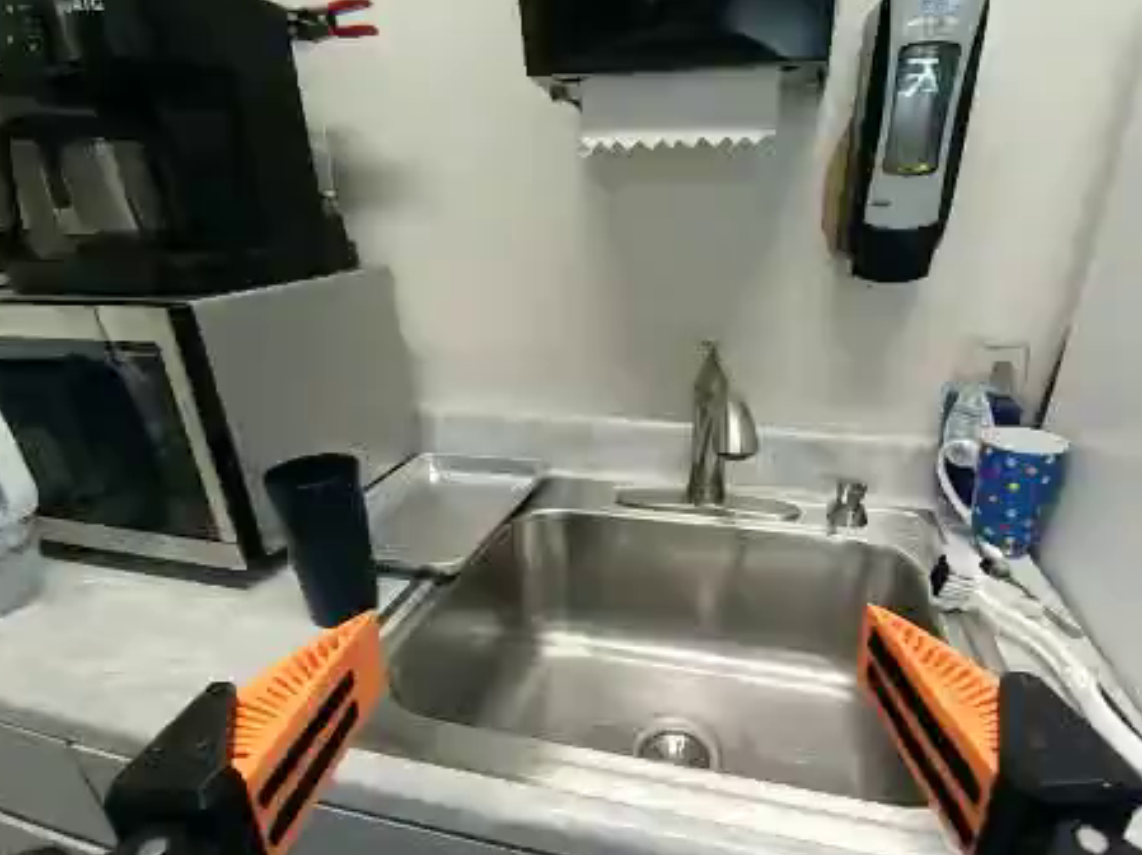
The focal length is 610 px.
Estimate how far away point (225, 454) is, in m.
0.638
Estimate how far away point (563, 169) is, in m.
0.837
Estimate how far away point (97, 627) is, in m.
0.647
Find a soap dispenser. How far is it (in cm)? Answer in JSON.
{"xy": [914, 120], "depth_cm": 64.6}
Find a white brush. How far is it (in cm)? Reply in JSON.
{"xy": [1079, 678], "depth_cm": 52.5}
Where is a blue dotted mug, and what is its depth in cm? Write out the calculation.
Location: (1016, 489)
Edges: (1004, 552), (1027, 427)
Span in pixels = √((1027 − 1004)² + (552 − 427)²) = 127 px
Real span ≈ 15.1 cm
Distance = focal length × real span ÷ span in pixels = 610 × 15.1 ÷ 127 = 72.5 cm
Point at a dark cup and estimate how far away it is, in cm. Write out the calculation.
Location: (324, 543)
Edges: (289, 550), (368, 522)
Span in pixels = √((368 − 289)² + (550 − 522)²) = 84 px
Real span ≈ 7.9 cm
Distance = focal length × real span ÷ span in pixels = 610 × 7.9 ÷ 84 = 57.4 cm
